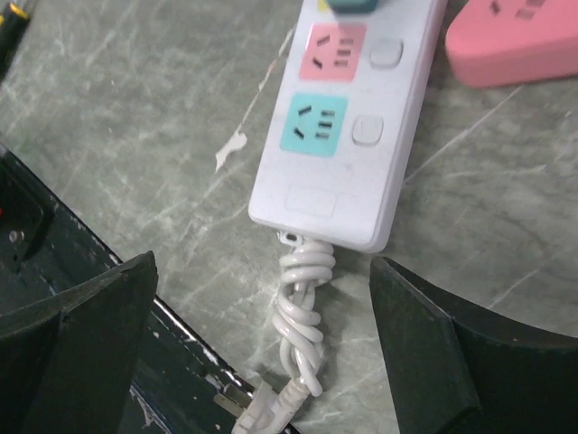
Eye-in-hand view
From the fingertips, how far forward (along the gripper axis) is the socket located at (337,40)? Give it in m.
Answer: 0.13 metres
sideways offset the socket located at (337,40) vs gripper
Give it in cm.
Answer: right 4 centimetres
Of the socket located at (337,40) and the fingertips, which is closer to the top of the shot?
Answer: the socket located at (337,40)
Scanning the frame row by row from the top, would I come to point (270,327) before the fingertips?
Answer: no
